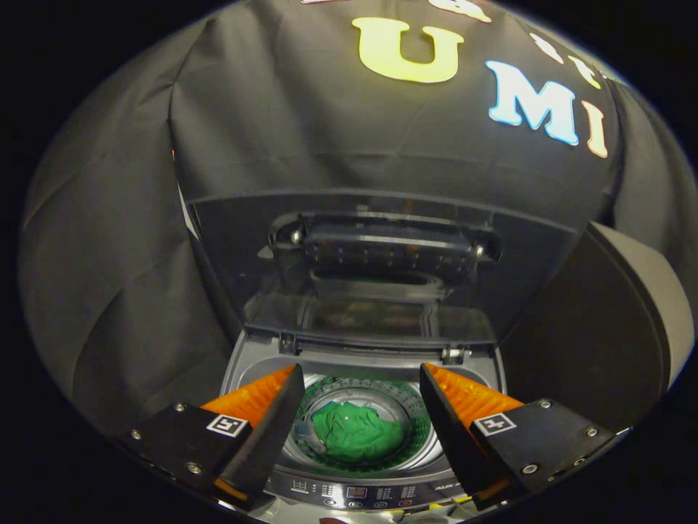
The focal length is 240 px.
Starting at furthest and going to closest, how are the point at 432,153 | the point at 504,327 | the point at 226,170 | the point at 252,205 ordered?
the point at 432,153, the point at 226,170, the point at 504,327, the point at 252,205

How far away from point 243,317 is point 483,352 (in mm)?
340

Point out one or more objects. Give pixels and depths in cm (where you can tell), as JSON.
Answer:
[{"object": "bunched green garment", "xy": [355, 431]}, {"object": "small top-loading washing machine", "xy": [360, 364], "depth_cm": 28.1}, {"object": "round drum", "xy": [397, 397]}]

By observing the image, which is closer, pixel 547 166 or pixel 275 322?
pixel 275 322

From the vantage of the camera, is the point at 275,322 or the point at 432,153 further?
the point at 432,153

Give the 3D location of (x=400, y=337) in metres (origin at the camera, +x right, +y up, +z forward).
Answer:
(0.065, -0.109, 0.282)

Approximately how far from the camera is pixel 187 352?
1.738 feet

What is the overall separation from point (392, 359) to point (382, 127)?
57.9cm

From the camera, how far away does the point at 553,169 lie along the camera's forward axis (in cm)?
50.7

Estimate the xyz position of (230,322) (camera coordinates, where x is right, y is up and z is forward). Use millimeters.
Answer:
(-398, -222, 699)

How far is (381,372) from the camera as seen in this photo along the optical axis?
279mm

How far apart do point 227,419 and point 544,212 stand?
0.95m

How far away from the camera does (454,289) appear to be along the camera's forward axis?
21.8 cm

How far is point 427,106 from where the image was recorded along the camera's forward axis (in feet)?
1.53

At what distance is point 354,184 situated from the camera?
23.59 inches

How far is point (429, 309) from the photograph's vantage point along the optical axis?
244 mm

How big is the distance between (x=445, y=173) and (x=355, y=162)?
9.92 inches

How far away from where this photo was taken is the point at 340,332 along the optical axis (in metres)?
0.28
